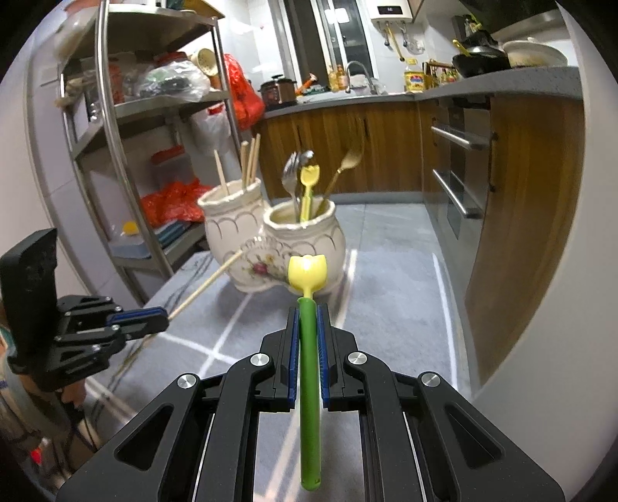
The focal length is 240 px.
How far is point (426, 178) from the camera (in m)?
1.326
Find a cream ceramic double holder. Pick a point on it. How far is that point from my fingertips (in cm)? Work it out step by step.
Where the fingertips would meet: at (311, 321), depth: about 12.9 cm
Cream ceramic double holder: at (239, 216), depth: about 25.1 cm
Ahead = object depth - fingertip depth = 25.1 - 12.9 = 12.2 cm
Right of the fingertips: about -7.8 cm
Down from the fingertips: about -7.9 cm
Distance = sqrt(ahead^2 + right^2 + down^2) = sqrt(12.2^2 + (-7.8)^2 + (-7.9)^2) = 16.5 cm
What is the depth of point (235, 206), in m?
0.245
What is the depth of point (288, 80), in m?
1.443
